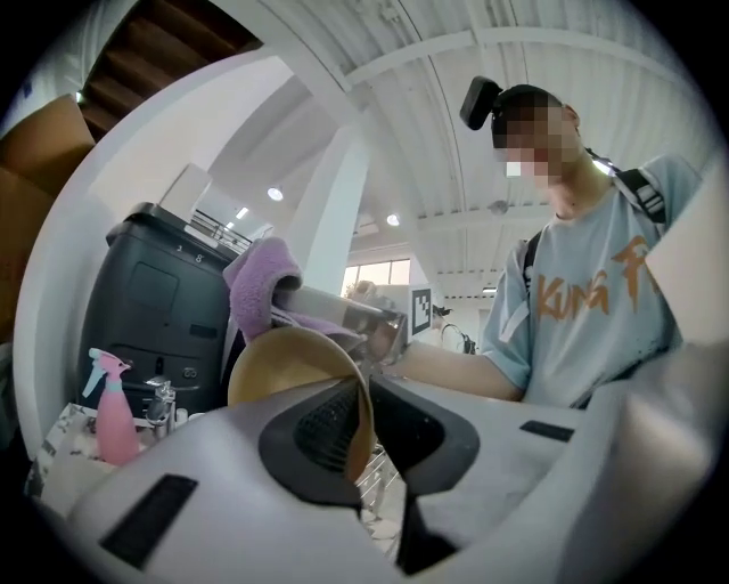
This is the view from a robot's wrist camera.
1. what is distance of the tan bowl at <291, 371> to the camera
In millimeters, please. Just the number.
119
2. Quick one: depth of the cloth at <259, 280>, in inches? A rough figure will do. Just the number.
4
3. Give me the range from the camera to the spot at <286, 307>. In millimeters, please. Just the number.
126
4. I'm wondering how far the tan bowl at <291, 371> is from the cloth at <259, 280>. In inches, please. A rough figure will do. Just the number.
3
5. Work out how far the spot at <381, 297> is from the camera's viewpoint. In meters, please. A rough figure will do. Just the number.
0.20
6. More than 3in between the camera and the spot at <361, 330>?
Yes
